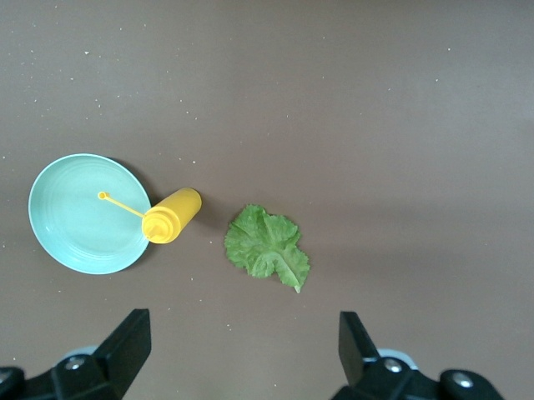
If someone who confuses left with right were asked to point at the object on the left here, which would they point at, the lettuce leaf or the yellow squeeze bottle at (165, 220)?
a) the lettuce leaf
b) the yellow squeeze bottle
a
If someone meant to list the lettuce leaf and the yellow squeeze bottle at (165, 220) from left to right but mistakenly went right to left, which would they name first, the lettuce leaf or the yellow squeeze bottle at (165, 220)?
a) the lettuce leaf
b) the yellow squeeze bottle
a
